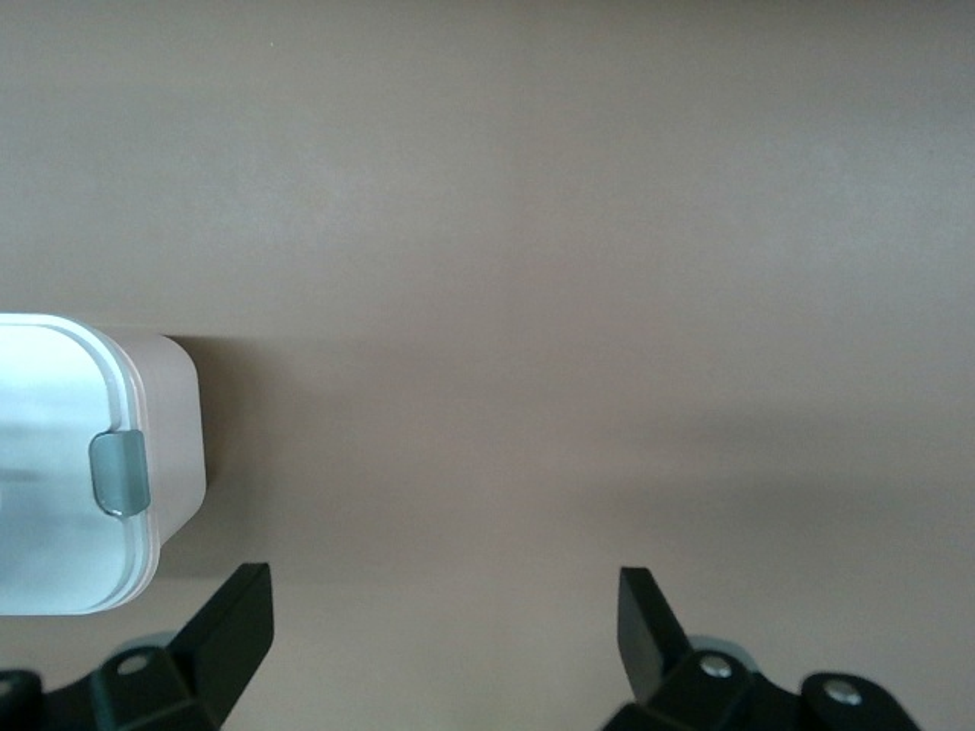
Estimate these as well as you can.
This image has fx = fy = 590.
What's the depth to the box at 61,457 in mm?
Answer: Around 427 mm.
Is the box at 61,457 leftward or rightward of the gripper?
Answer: Left.
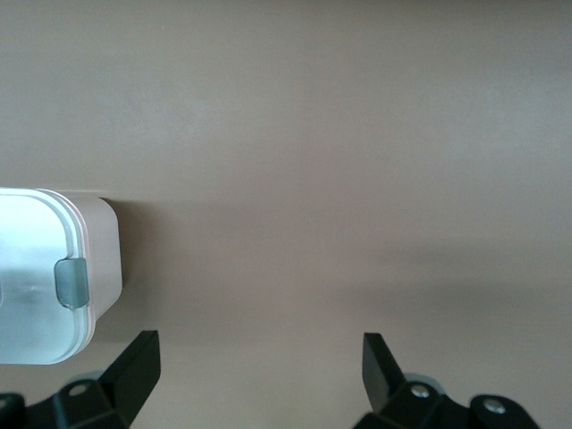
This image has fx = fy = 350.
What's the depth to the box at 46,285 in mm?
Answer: Around 430 mm.
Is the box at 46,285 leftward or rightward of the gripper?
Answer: Left.
